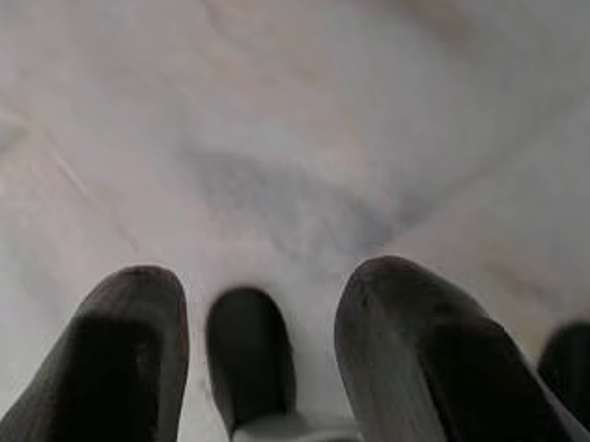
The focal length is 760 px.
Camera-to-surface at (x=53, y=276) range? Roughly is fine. About 641 mm.
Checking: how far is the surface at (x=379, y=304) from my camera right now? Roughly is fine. About 87 mm.
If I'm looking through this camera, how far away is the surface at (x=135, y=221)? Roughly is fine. Depth: 651 mm.
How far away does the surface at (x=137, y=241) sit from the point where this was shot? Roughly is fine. Roughly 650 mm from the viewpoint.
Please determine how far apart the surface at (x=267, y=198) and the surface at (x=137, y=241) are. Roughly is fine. Approximately 120 mm.
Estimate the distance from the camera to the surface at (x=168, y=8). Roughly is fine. Roughly 662 mm from the viewpoint.
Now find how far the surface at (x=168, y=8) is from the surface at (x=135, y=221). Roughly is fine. The distance is about 190 mm.
